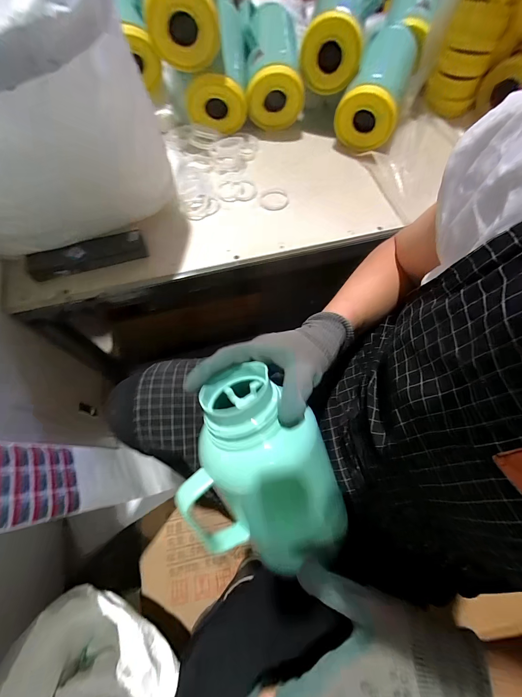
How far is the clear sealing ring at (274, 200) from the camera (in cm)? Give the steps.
Opposite edges: (259, 200), (289, 200)
True span ≈ 7.0 cm
Span in the image = 289 - 259 = 30 px
Focal length ≈ 290 px
Depth = focal length × true span / span in the image = 290 × 7.0 / 30 = 67.7 cm
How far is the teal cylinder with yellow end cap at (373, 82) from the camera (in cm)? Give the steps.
Opposite edges: (408, 27), (349, 149)
True span ≈ 39.0 cm
Span in the image = √((408 - 349)² + (149 - 27)²) = 136 px
Depth = focal length × true span / span in the image = 290 × 39.0 / 136 = 83.2 cm
